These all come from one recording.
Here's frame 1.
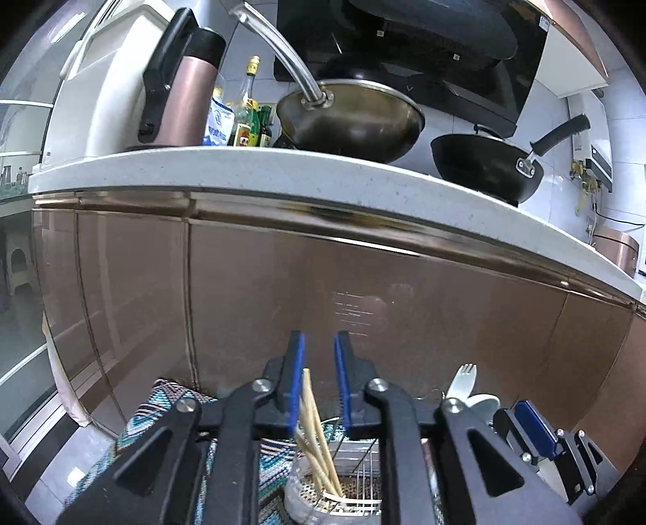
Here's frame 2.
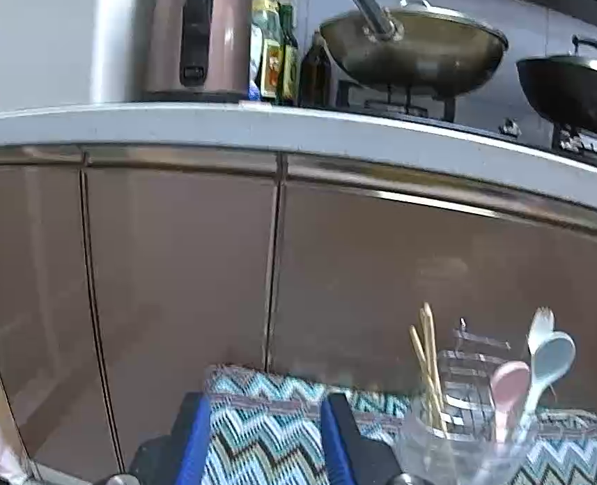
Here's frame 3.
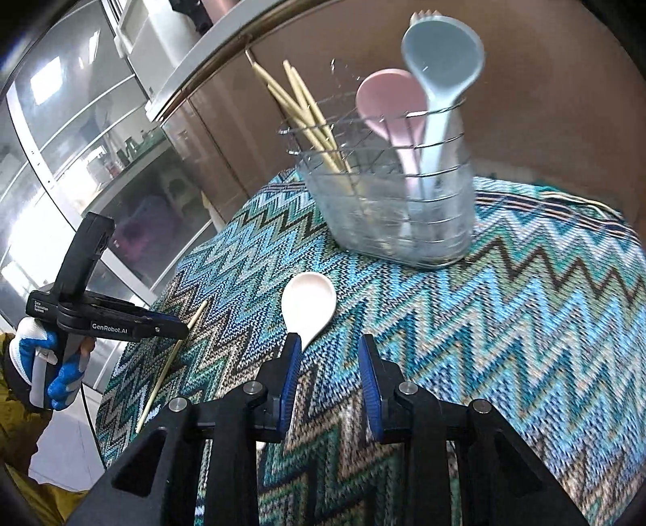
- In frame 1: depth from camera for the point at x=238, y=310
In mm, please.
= 275
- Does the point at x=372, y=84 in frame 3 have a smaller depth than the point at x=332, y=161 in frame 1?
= yes
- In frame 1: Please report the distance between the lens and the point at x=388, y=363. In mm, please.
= 287
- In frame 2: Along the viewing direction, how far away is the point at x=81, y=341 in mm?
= 583
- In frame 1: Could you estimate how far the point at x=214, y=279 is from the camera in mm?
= 266
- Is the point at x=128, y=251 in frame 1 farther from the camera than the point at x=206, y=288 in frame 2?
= no
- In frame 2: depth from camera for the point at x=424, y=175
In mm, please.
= 450
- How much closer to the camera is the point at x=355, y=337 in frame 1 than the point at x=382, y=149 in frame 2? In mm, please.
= 166
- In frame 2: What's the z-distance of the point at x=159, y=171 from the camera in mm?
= 488
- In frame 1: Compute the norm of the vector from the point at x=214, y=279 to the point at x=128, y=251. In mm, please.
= 147
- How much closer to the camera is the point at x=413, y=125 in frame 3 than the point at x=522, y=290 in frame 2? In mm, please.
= 360
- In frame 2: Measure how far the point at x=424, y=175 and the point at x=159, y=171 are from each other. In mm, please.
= 304
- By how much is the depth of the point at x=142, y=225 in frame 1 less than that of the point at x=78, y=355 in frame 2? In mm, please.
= 342
